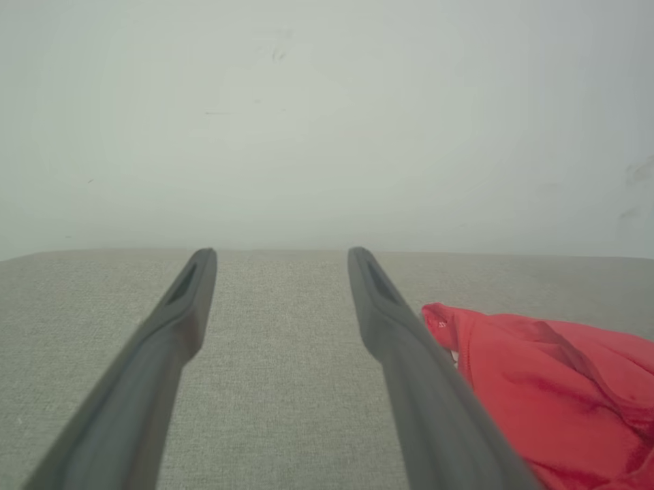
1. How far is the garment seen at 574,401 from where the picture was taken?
about 22.4 cm
